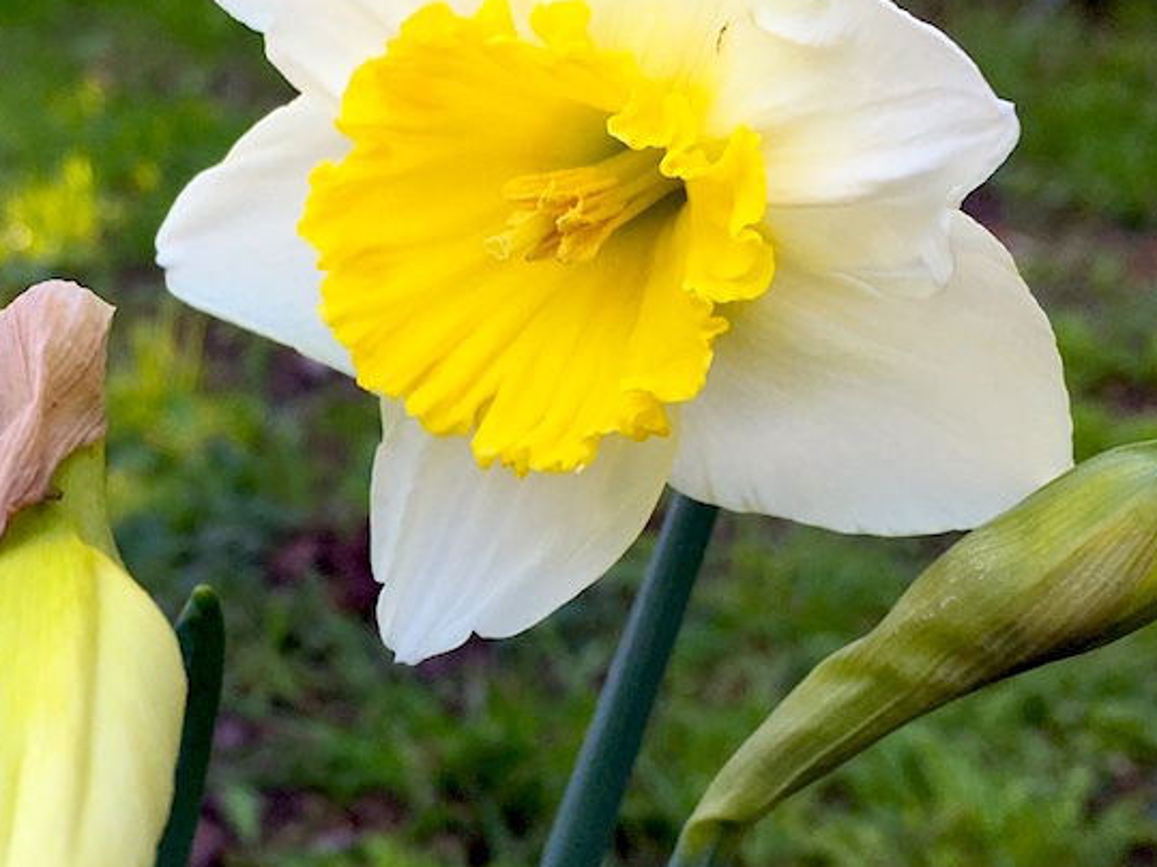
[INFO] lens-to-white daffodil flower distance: 23.3 cm
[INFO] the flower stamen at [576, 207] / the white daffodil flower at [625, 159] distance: 1.0 cm
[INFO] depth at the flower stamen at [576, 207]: 22.7 cm
